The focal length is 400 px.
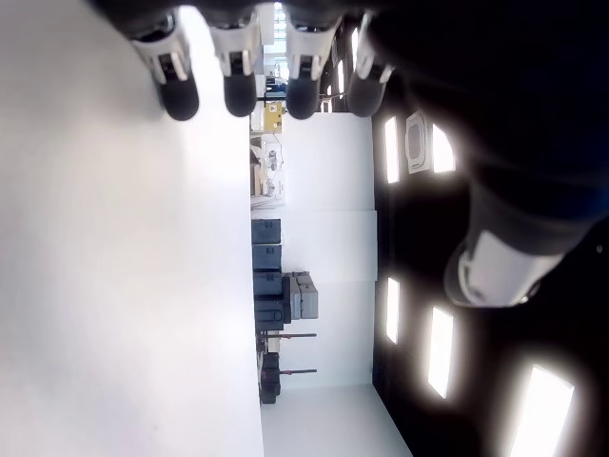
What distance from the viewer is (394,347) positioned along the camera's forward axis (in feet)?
11.679

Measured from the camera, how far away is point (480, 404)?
7.747ft

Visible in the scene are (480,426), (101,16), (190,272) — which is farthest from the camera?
(480,426)

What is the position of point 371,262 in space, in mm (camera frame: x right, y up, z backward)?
(680, -313, -3898)

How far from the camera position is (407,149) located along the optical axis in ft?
10.417

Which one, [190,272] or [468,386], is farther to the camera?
[468,386]

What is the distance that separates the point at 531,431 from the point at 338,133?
310.2cm

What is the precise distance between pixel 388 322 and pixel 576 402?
7.169ft

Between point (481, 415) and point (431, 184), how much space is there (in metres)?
1.783

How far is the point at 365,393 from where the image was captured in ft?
12.323

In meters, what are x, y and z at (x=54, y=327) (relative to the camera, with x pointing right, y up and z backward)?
(-0.041, -0.016, -0.054)

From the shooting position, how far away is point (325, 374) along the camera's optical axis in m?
3.898

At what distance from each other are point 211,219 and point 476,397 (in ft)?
9.214

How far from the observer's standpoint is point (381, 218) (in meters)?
3.838

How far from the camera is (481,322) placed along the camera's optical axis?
250.2 cm

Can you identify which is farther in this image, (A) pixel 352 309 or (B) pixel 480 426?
(A) pixel 352 309

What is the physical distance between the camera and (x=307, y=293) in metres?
3.366

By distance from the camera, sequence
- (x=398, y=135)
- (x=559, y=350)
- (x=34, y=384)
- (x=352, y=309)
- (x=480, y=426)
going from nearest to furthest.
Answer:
(x=34, y=384)
(x=559, y=350)
(x=480, y=426)
(x=398, y=135)
(x=352, y=309)

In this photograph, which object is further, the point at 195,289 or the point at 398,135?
the point at 398,135

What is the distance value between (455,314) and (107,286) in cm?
278.6

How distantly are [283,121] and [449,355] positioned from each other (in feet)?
8.417

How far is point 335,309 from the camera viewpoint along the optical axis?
386.8 centimetres

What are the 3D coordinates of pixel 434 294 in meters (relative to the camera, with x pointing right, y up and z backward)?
(0.984, -0.478, -2.833)
